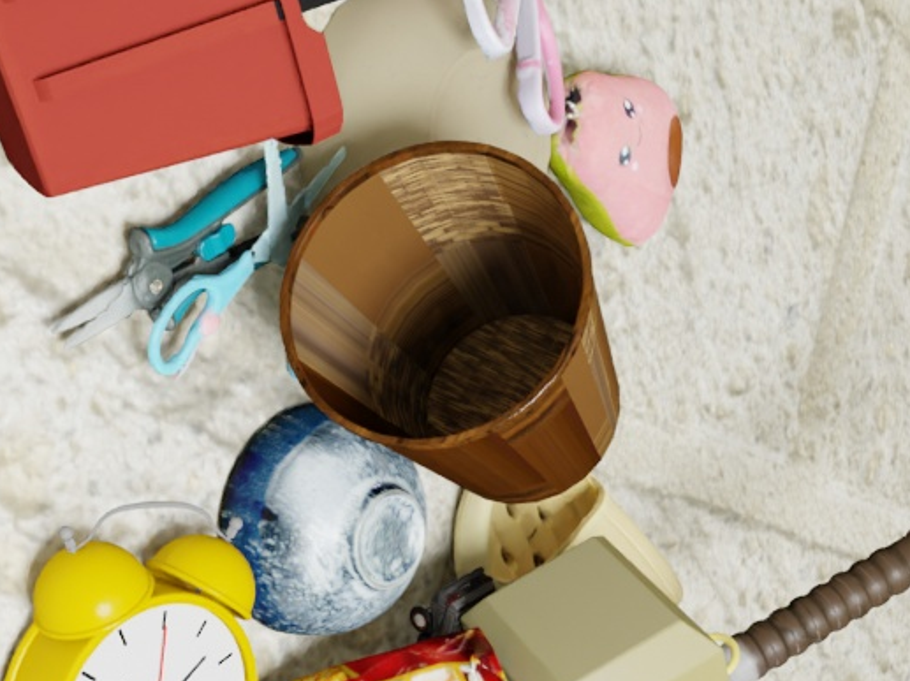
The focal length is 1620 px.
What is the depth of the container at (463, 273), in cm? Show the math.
Opposite edges: (479, 143), (479, 496)
True size ≈ 16.1 cm
Apparent size = 496 − 143 = 353 px
Depth = focal length × true size ÷ apparent size = 1620 × 16.1 ÷ 353 = 73.9 cm
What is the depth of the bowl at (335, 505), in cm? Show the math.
Opposite edges: (310, 403), (310, 636)
True size ≈ 11.0 cm
Apparent size = 636 − 403 = 233 px
Depth = focal length × true size ÷ apparent size = 1620 × 11.0 ÷ 233 = 76.5 cm
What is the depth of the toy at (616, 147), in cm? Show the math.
Opposite edges: (615, 73), (616, 242)
True size ≈ 8.9 cm
Apparent size = √((616 − 615)² + (242 − 73)²) = 169 px
Depth = focal length × true size ÷ apparent size = 1620 × 8.9 ÷ 169 = 85.3 cm
